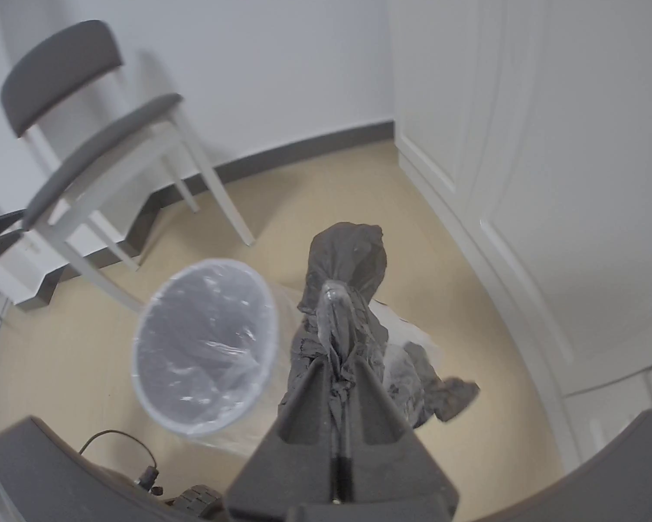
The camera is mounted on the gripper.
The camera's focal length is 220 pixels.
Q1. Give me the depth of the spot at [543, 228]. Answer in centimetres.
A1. 23.3

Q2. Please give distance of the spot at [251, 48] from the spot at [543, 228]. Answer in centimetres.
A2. 88.5

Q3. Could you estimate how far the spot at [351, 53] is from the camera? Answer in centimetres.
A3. 57.2

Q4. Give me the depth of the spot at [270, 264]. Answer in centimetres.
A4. 60.4

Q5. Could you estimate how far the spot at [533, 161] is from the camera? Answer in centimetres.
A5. 21.3

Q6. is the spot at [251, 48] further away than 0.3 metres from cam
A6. yes

